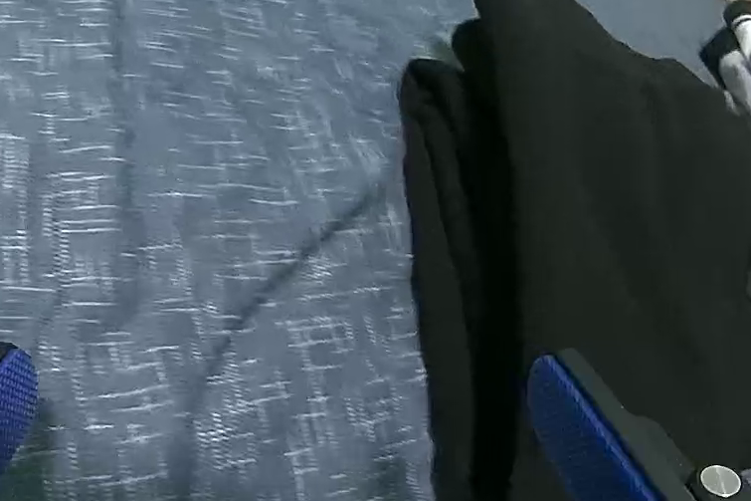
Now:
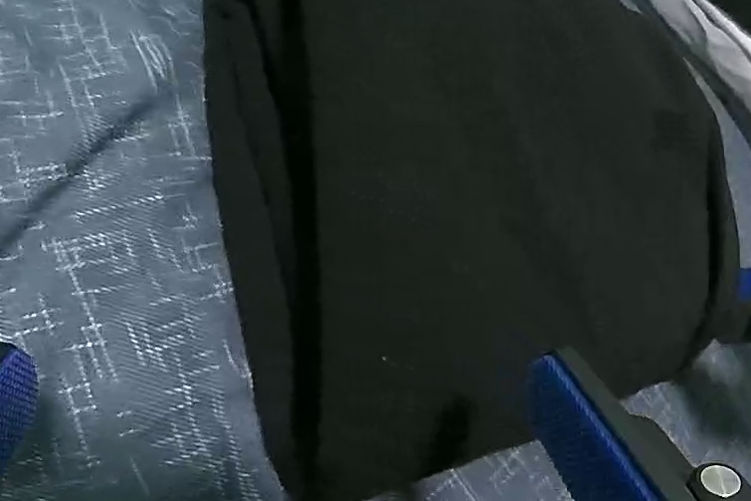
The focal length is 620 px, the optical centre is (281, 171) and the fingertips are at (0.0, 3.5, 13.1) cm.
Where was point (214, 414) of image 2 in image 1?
[409, 481]
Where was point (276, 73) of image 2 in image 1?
[471, 185]
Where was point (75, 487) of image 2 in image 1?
out of view
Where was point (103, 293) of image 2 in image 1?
[328, 370]
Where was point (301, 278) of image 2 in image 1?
[490, 371]
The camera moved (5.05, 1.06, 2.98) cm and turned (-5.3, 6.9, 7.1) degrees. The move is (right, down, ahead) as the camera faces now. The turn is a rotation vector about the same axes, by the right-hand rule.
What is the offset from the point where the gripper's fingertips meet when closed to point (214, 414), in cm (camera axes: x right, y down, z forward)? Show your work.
Match in image 1: (409, 481)
Lens distortion: too large to triangulate
Depth by eye ≈ 16.8 cm
Right of the camera ≈ -1.9 cm
Down from the camera ≈ 7.0 cm
From the fingertips = (right, down, depth) − fingertips = (-1.9, 7.0, 16.8) − (0.0, 3.5, 13.1) = (-1.9, 3.5, 3.7) cm
Would the fingertips close on that exact spot? no
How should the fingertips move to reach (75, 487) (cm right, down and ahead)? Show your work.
Match in image 1: out of view, so can't triangulate
Depth by eye ≈ 13.9 cm
Right of the camera ≈ -5.3 cm
Down from the camera ≈ 8.2 cm
From the fingertips = (right, down, depth) − fingertips = (-5.3, 8.2, 13.9) − (0.0, 3.5, 13.1) = (-5.3, 4.7, 0.8) cm
Would the fingertips close on that exact spot? no
